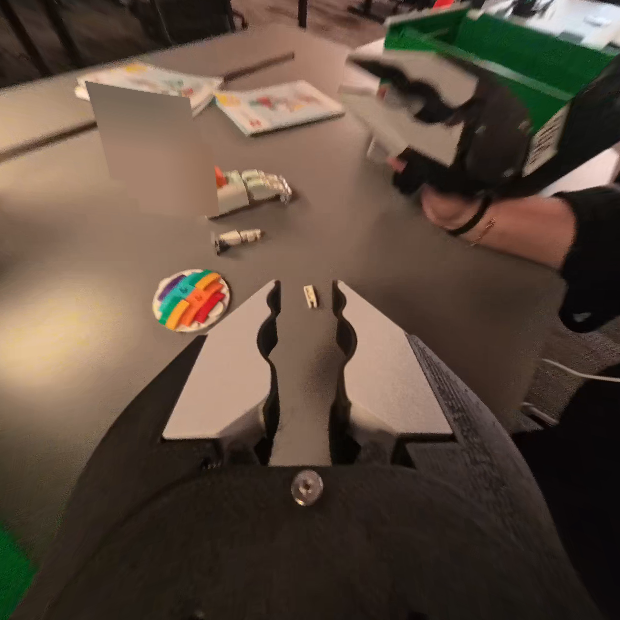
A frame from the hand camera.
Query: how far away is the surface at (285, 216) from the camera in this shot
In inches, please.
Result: 11.7 inches
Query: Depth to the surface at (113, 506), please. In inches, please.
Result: 2.0 inches
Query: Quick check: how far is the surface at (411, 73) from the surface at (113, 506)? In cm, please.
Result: 27.8 centimeters
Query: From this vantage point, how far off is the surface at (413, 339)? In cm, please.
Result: 9.4 centimeters
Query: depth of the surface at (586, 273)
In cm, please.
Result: 26.4 centimeters
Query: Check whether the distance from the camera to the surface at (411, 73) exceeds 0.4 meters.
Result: No
